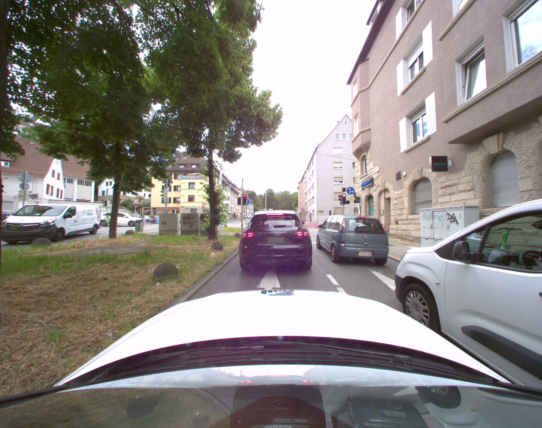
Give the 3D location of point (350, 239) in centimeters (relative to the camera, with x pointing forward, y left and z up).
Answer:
(623, -234, -82)

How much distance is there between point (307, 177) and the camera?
50.7m

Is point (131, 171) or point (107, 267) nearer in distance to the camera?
point (107, 267)

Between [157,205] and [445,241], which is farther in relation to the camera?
[157,205]

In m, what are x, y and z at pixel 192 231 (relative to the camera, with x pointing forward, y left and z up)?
(12.63, 5.16, -1.13)

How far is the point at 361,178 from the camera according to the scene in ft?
55.1

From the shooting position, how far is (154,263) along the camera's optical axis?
5.36 meters

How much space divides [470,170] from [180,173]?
53.9 meters

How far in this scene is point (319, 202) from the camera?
36195mm

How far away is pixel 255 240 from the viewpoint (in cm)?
515

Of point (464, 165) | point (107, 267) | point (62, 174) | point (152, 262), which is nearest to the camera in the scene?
point (107, 267)

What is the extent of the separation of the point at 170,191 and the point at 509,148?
5559cm

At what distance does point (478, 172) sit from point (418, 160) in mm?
3222

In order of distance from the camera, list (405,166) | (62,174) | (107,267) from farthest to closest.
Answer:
(62,174) > (405,166) > (107,267)

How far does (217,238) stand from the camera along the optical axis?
10210mm

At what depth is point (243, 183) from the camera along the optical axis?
15.9m

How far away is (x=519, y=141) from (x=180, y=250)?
428 inches

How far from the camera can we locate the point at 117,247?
7.95 m

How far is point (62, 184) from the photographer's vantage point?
37953mm

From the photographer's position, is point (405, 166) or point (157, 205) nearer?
point (405, 166)

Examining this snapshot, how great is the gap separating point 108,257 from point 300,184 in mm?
62178

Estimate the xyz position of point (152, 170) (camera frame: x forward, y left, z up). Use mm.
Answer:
(9945, 5975, 2071)

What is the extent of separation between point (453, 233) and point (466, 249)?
267 millimetres
